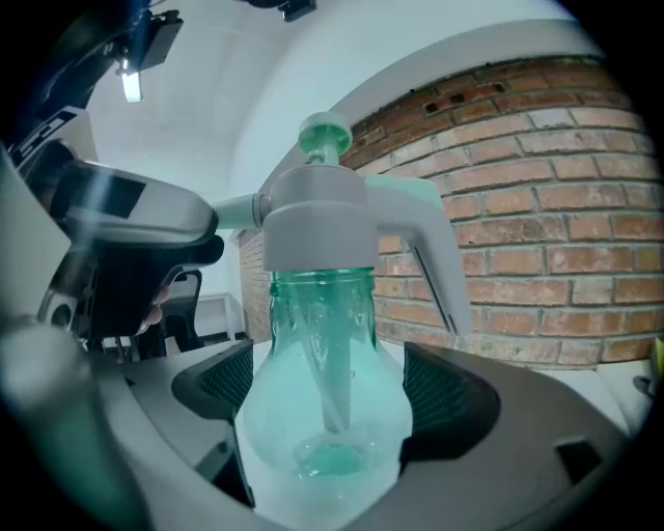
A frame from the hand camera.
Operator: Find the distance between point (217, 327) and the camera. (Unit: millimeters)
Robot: It's roughly 1838 mm from the lens.
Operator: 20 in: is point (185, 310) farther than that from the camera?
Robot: Yep.
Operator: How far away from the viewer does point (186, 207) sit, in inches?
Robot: I'd say 2.2 in.
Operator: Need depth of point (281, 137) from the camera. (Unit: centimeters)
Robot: It's 57.2 cm away.
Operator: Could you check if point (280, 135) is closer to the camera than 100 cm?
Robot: Yep.
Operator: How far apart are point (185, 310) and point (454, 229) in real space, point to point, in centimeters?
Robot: It comes to 126.3 cm.
